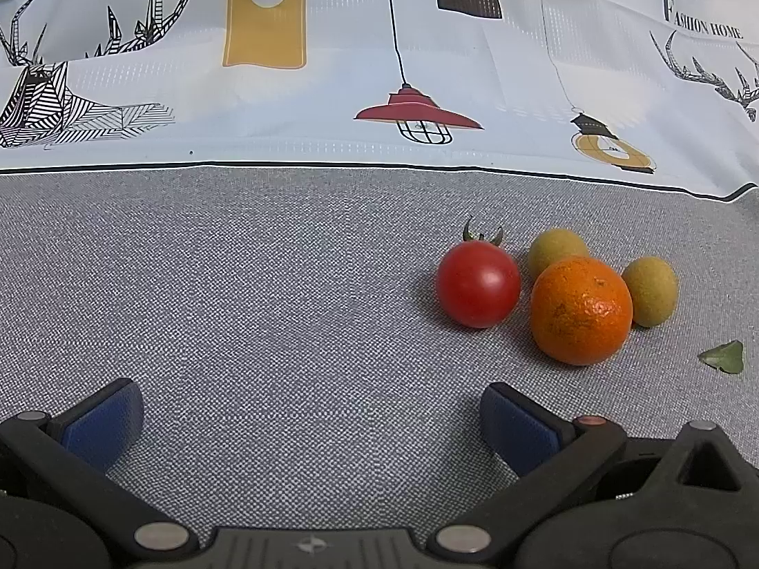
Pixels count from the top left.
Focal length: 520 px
The red tomato at pixel (478, 284) measures 32 mm across.
The depth at the red tomato at pixel (478, 284) is 171 mm.
